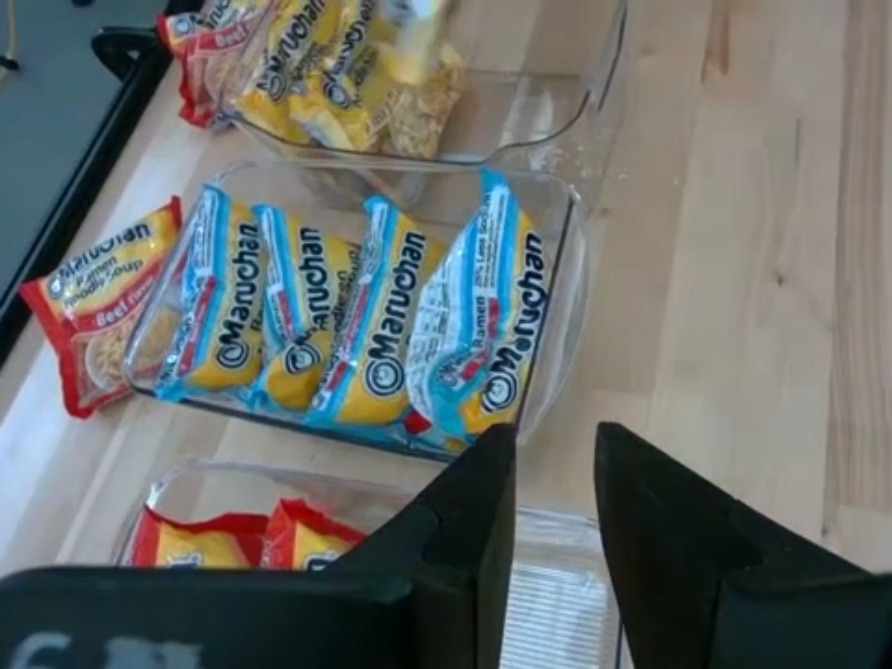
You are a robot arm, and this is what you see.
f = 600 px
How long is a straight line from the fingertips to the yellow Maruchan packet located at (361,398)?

Something like 0.210 m.

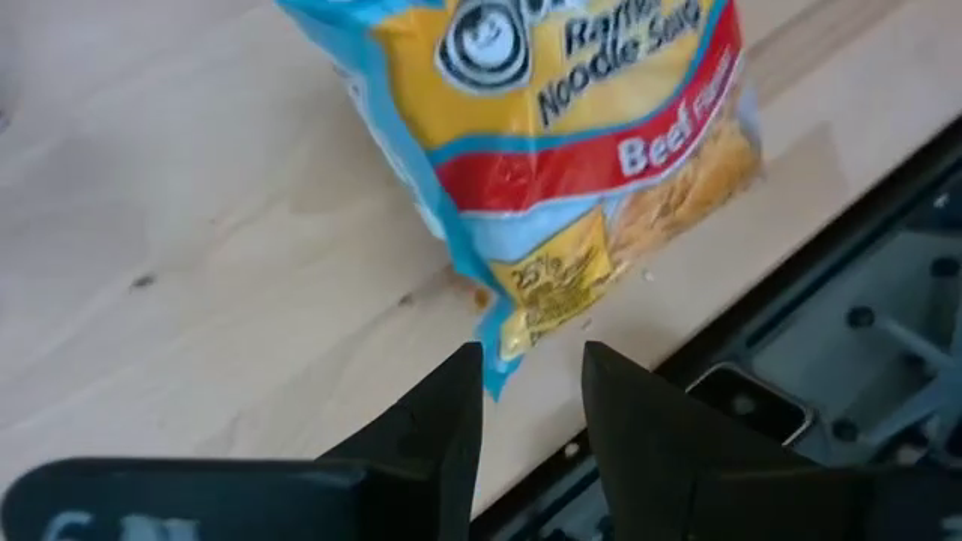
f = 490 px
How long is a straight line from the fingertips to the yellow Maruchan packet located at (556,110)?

Something like 0.057 m.

